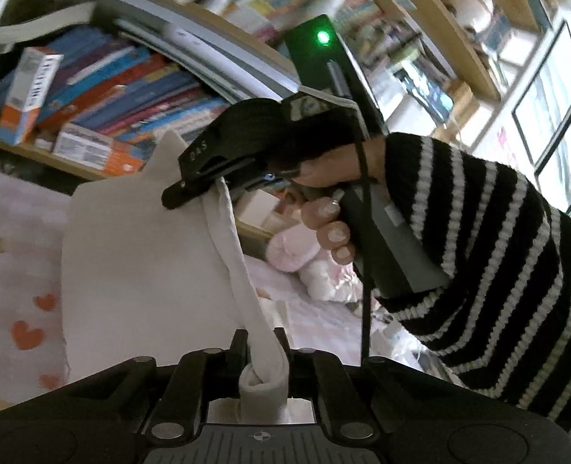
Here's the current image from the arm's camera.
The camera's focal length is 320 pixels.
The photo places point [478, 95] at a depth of 62.3 centimetres.
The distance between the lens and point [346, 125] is 17.9 centimetres.
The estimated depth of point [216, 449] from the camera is 5.0 centimetres.
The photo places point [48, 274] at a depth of 27.1 centimetres.
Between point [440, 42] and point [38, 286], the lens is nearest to point [38, 286].
